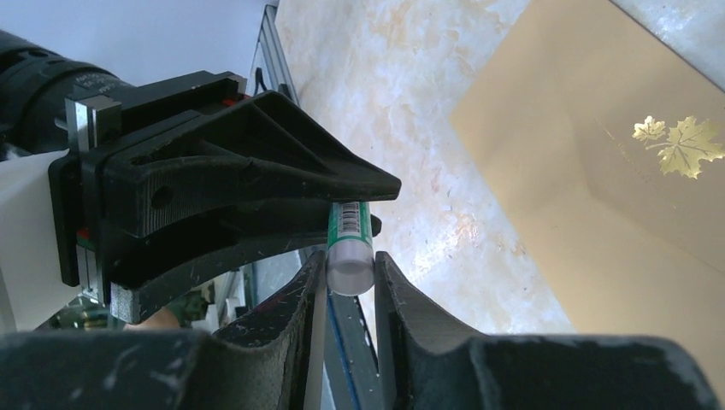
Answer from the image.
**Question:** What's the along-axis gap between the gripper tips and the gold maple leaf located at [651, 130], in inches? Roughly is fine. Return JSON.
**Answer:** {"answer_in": 2}

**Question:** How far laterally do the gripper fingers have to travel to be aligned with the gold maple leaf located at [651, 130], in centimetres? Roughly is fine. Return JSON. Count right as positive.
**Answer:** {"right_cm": 13}

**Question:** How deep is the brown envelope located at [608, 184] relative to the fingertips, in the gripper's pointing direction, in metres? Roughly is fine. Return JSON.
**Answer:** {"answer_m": 0.04}

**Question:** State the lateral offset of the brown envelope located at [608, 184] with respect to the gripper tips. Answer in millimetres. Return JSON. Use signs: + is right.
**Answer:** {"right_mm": 120}

